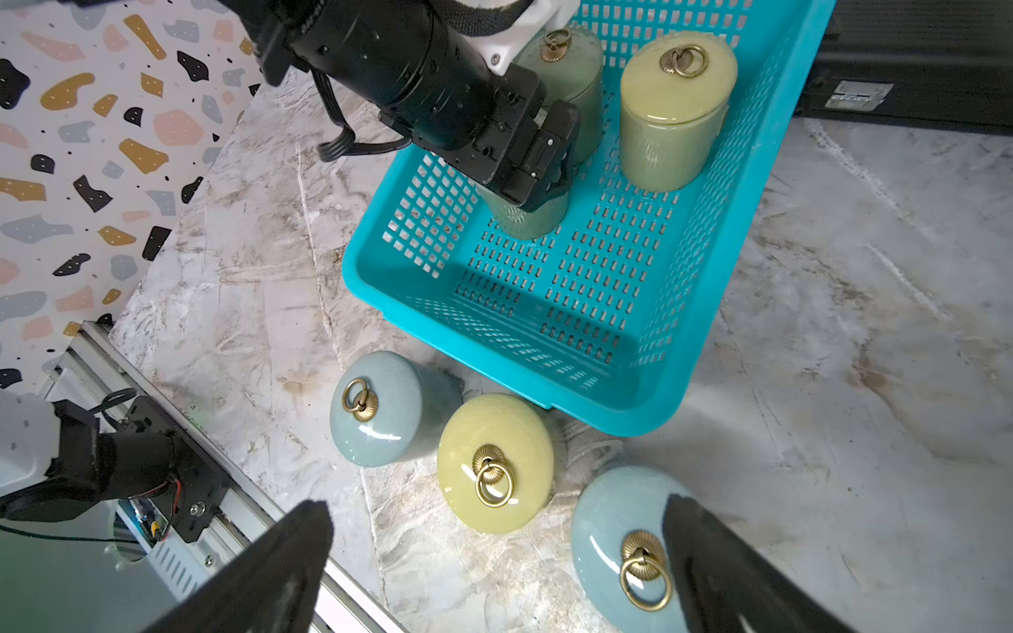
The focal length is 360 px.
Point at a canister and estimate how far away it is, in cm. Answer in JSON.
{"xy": [677, 84], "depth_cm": 25.2}
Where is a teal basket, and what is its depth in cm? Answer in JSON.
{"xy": [578, 313], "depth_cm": 32.5}
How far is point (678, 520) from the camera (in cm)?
9.1
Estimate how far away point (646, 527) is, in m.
0.191
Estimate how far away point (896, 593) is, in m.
0.223
